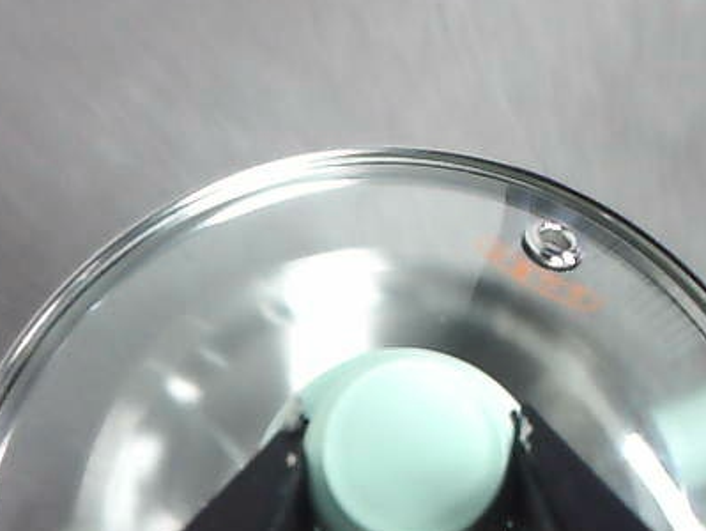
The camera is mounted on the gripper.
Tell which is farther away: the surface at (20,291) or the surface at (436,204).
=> The surface at (20,291) lies farther out.
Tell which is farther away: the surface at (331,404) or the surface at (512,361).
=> The surface at (512,361) lies farther out.
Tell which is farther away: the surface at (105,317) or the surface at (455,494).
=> The surface at (105,317) lies farther out.
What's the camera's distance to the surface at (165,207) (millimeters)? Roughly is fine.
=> Close to 170 mm.
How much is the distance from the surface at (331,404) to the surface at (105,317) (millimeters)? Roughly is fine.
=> 72 mm or so.
